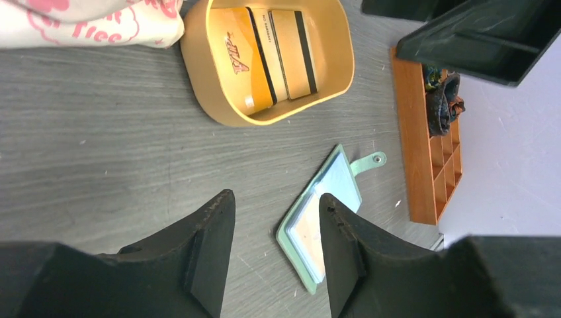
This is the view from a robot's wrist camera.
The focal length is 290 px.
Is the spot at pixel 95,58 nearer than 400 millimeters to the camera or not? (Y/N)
Y

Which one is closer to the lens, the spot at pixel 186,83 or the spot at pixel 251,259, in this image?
Looking at the spot at pixel 186,83 and the spot at pixel 251,259, what sits nearer the lens is the spot at pixel 186,83.

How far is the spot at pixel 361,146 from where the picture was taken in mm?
The spot at pixel 361,146 has a depth from the camera of 425 millimeters.

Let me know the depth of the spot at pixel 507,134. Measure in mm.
Looking through the camera, the spot at pixel 507,134 is about 654 millimeters away.

